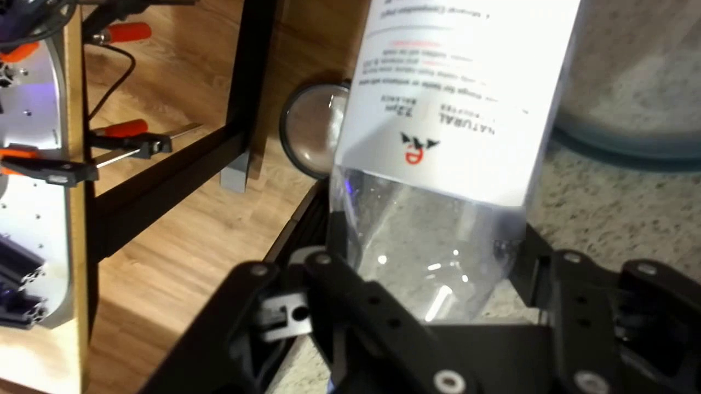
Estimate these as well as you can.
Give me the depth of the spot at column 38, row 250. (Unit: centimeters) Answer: 48.5
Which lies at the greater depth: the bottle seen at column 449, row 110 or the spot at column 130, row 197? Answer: spot at column 130, row 197
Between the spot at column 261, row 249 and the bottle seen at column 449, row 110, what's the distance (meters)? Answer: 1.384
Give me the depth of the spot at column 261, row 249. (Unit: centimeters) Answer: 144.6
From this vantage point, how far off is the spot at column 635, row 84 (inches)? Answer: 9.9
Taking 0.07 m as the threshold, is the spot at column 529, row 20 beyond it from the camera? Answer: Yes
